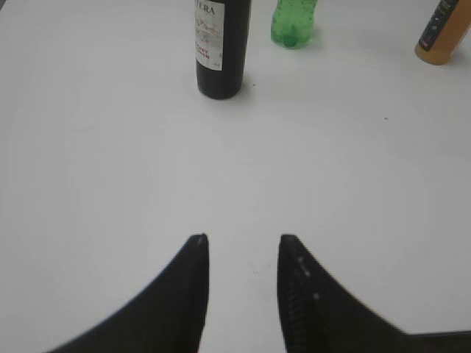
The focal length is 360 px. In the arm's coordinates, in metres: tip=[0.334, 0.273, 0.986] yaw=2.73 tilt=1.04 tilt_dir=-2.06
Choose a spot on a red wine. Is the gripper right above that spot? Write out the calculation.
Red wine: pixel (221, 51)
Spot straight below the gripper: below the picture
Error right in the picture: about -0.007 m
Error up in the picture: about 0.301 m
Picture right, in the arm's axes = (cos(yaw), sin(yaw)) = (cos(2.73), sin(2.73)) = (-0.916, 0.400)
Picture up, in the arm's axes = (-sin(yaw), cos(yaw)) = (-0.400, -0.916)
Move = error right * picture right + error up * picture up = -0.007 * (-0.916, 0.400) + 0.301 * (-0.400, -0.916) = (-0.114, -0.279) m
Target = tip + move = (0.334, 0.273) + (-0.114, -0.279) = (0.220, -0.006) m
Length of the move = sqrt((-0.114)^2 + (-0.279)^2) = 0.301 m
Lined up (within 0.02 m)? 0.301 >= 0.02, so no
